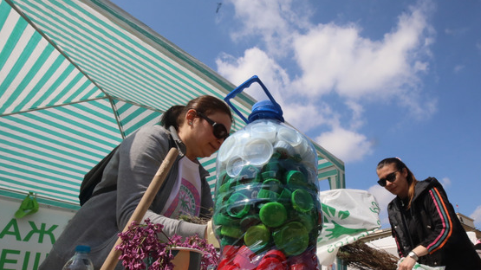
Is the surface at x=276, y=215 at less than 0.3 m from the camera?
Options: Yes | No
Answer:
No
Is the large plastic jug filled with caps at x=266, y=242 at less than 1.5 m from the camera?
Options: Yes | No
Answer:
Yes
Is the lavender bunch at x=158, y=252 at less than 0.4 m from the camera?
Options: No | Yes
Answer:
No
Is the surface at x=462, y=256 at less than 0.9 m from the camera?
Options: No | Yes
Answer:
No
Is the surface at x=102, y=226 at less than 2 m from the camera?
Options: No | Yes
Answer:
Yes
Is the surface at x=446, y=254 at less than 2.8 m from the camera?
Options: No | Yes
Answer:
Yes
